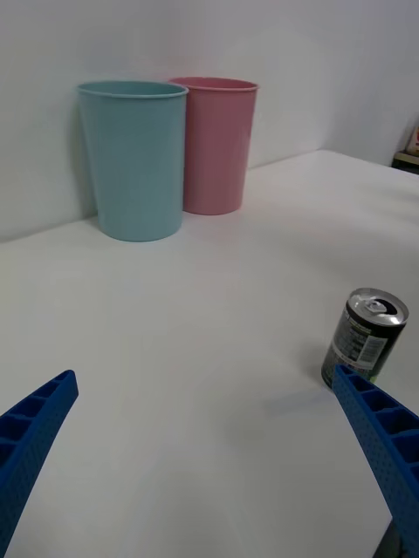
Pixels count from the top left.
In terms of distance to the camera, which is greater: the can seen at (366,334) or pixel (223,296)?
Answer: pixel (223,296)
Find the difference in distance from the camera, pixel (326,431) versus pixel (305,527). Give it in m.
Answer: 0.064
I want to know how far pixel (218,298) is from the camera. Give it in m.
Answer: 0.466
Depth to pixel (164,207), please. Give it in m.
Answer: 0.559
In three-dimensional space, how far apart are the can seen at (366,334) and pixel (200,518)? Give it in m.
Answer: 0.200
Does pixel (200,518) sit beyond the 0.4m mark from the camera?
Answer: No.
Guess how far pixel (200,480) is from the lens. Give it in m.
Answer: 0.274
